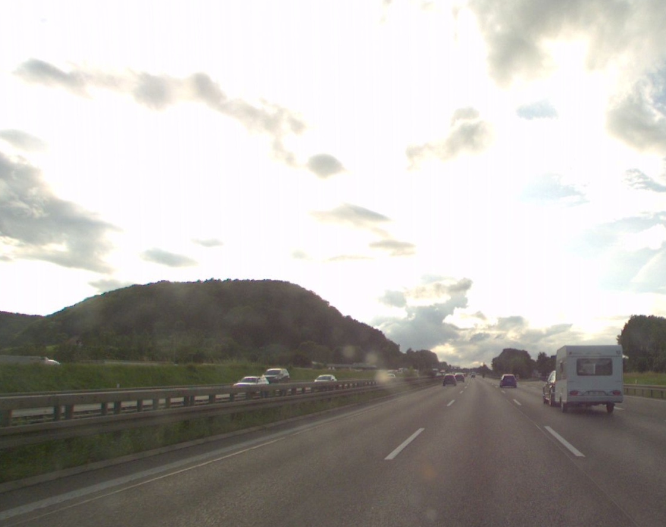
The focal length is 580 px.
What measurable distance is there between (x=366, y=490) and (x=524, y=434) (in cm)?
720

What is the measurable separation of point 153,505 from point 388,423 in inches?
443

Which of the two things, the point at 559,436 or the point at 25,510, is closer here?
the point at 25,510

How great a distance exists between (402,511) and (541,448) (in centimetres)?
571

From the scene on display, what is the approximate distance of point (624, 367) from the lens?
17397 millimetres

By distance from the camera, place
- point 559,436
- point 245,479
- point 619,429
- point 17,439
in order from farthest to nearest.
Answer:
point 619,429 → point 559,436 → point 17,439 → point 245,479

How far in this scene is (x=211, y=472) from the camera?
9626 mm

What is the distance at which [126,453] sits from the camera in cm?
1166

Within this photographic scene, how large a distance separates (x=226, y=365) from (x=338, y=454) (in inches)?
2483

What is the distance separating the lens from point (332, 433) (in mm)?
15477

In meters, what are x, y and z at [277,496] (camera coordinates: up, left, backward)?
(-2.90, 0.69, -7.34)

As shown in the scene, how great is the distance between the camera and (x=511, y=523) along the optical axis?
5.22m

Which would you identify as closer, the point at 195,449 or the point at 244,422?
the point at 195,449

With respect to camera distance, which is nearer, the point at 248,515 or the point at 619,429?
the point at 248,515

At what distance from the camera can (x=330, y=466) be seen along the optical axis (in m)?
9.61

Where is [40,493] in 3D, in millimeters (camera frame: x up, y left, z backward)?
(-3076, 3779, -8492)

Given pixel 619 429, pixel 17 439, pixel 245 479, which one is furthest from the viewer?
pixel 619 429

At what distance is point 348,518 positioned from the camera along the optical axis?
5902 millimetres

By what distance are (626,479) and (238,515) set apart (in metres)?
5.07

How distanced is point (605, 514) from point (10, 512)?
6.81 metres

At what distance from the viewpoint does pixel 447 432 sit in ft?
47.2

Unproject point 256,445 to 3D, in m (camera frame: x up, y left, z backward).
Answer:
(-4.04, 1.64, -13.35)

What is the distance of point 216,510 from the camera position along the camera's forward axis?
686cm
